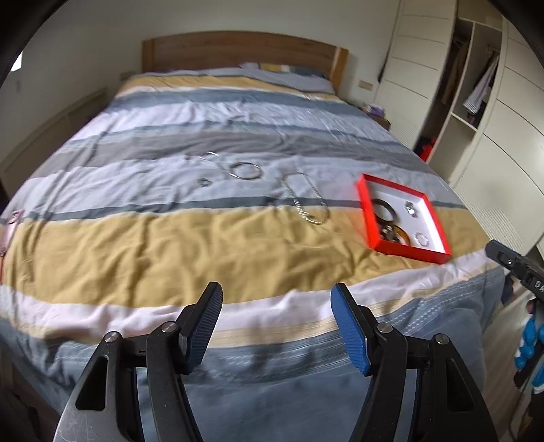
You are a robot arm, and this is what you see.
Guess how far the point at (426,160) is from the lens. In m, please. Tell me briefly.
I'd estimate 1.397 m.
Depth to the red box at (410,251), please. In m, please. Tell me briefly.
It's about 0.343 m away.
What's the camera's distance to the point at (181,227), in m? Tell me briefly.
It's 0.317 m away.
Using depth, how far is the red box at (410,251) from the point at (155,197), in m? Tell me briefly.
About 0.501 m, straight-line.
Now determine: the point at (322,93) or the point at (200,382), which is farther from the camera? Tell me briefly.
It would be the point at (322,93).
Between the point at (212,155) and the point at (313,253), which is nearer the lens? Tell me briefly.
I'd say the point at (313,253).
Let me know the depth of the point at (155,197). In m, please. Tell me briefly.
About 0.352 m.
